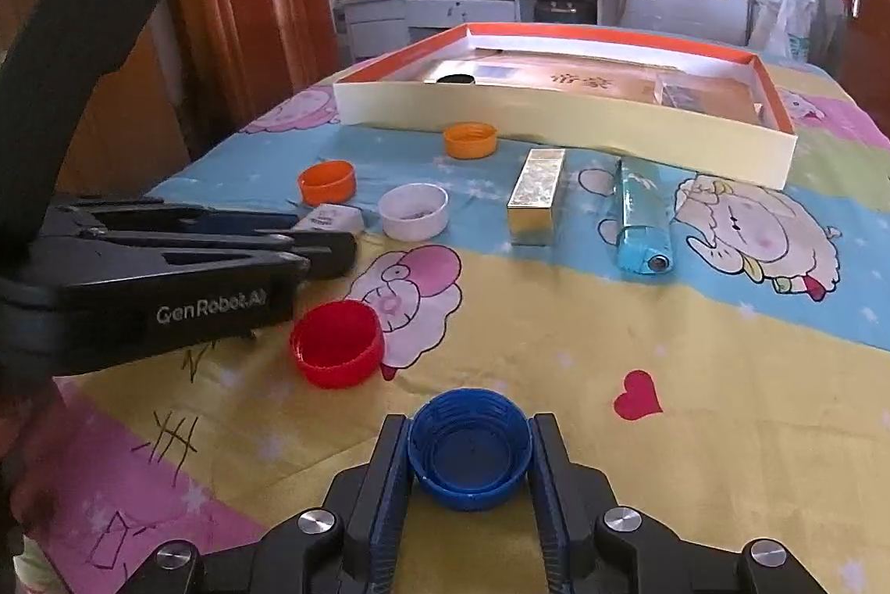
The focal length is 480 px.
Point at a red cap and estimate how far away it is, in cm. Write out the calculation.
Location: (336, 338)
Edge pixels: (294, 359), (381, 330)
Span in pixels = √((381 - 294)² + (359 - 330)²) = 92 px
Physical span ≈ 3.0 cm
Distance from the camera = focal length · physical span / span in pixels = 480 · 3.0 / 92 = 15.7 cm
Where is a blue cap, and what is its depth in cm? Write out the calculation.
Location: (471, 445)
Edge pixels: (469, 388), (469, 510)
Span in pixels = 510 - 388 = 122 px
Physical span ≈ 3.0 cm
Distance from the camera = focal length · physical span / span in pixels = 480 · 3.0 / 122 = 11.8 cm
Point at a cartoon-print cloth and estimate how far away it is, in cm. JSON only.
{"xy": [818, 384], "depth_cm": 12.9}
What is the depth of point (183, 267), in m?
0.09
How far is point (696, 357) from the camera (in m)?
0.14
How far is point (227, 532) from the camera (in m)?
0.11
